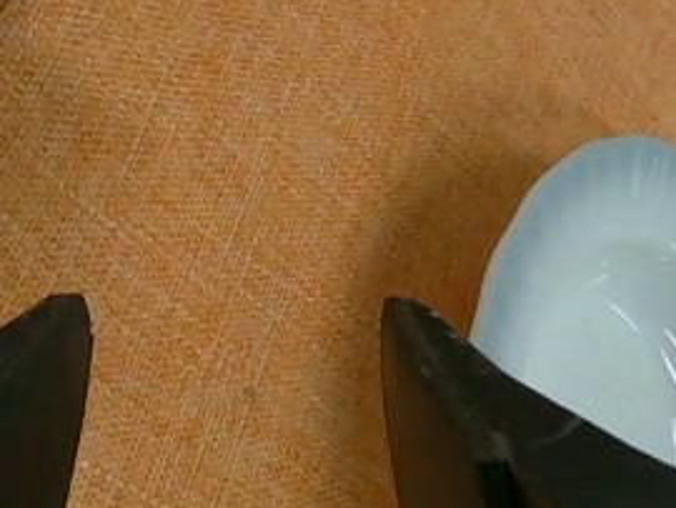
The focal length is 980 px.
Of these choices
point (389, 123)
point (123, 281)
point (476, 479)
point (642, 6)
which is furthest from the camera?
point (642, 6)

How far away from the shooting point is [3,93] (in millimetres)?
184

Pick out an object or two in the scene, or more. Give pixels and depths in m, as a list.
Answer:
- plate (644, 324): 0.315 m

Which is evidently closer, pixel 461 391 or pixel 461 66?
pixel 461 391

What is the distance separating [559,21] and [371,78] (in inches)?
3.54

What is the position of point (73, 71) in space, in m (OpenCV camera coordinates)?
(-0.054, -0.037, 0.196)

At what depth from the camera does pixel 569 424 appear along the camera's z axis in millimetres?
97

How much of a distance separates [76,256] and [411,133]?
10.9 centimetres

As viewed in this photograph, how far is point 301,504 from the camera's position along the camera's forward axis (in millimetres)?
232

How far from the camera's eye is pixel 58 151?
193 millimetres

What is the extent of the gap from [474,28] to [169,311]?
0.136 meters

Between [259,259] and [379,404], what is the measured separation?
0.052m

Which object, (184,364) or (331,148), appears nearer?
(184,364)

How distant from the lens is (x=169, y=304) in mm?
212

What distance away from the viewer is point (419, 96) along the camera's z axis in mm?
273

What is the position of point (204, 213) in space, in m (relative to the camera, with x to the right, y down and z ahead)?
(-0.030, -0.009, 0.220)

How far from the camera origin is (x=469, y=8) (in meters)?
0.289

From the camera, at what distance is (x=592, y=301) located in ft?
0.972
